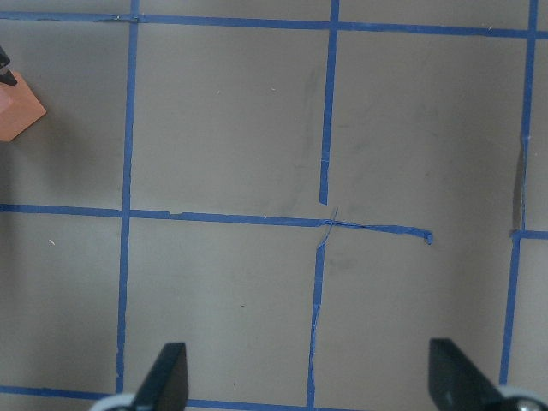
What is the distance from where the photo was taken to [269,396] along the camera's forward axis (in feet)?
1.640

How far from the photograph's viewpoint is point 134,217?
49.3 cm

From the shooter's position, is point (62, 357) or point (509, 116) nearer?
point (509, 116)

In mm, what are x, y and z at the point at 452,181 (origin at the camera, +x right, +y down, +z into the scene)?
(214, -31, 480)

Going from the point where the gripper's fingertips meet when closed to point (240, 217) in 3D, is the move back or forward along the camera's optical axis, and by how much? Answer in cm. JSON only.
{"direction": "forward", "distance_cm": 32.9}

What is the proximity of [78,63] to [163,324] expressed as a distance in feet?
1.108

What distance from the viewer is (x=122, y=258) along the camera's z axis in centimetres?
49.6

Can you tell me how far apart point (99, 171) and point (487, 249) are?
485mm

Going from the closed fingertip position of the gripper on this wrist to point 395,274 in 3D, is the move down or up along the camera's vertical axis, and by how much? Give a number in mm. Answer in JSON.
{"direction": "down", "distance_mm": 25}

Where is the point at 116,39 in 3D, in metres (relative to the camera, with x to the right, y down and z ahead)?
(-0.194, -0.203, 0.482)

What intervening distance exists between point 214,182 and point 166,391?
38.1 centimetres

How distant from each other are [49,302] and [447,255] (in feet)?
1.640

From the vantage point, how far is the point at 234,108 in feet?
1.584

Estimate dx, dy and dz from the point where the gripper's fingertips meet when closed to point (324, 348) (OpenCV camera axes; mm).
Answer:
(50, 119, 334)

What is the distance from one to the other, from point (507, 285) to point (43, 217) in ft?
1.902

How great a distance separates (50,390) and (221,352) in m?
0.226

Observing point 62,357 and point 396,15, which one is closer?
point 396,15

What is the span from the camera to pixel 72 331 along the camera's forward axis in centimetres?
50.2

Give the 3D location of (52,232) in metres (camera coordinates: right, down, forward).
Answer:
(-0.278, 0.032, 0.496)

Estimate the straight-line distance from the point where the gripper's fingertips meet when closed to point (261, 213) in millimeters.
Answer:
333

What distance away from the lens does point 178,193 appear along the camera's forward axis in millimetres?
490

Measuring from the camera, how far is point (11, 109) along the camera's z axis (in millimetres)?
431

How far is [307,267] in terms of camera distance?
0.490 metres

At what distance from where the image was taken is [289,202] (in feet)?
1.597
